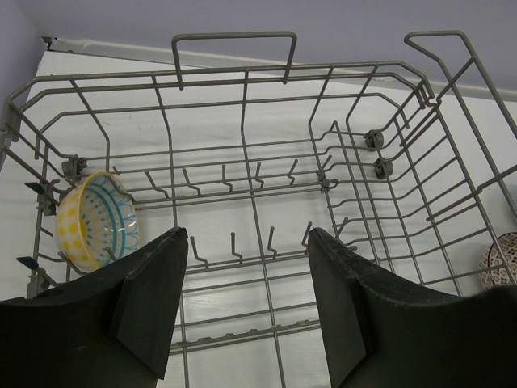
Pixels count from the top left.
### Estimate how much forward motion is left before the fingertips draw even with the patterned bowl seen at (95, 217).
5.7 inches.

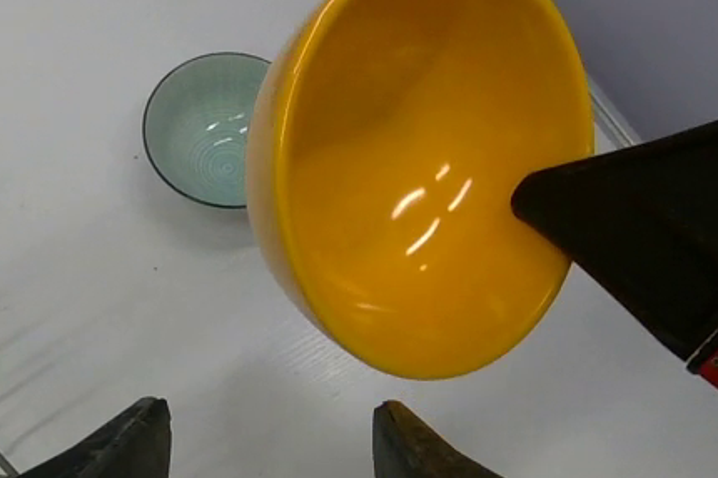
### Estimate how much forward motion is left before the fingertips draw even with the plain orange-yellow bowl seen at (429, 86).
4.3 inches.

